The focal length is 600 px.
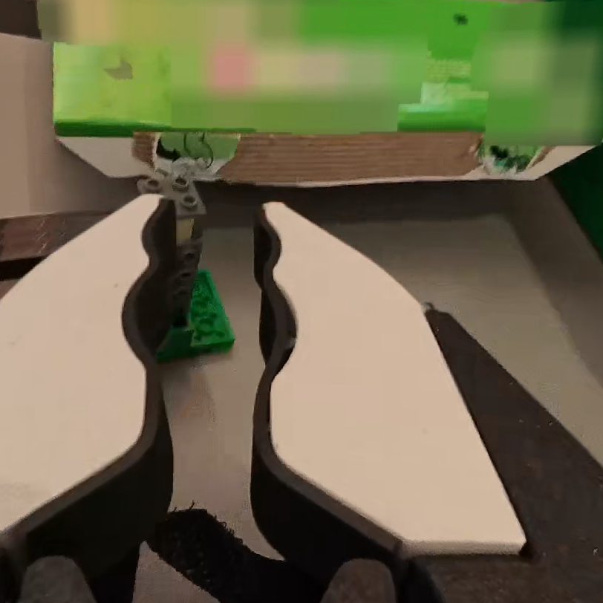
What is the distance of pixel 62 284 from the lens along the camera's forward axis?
0.310ft

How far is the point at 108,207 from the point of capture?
0.768 feet

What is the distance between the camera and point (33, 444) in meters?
0.070

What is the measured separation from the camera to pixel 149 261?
0.331 ft

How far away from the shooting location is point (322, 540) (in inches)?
2.85

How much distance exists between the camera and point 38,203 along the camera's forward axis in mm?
224

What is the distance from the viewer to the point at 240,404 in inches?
7.63
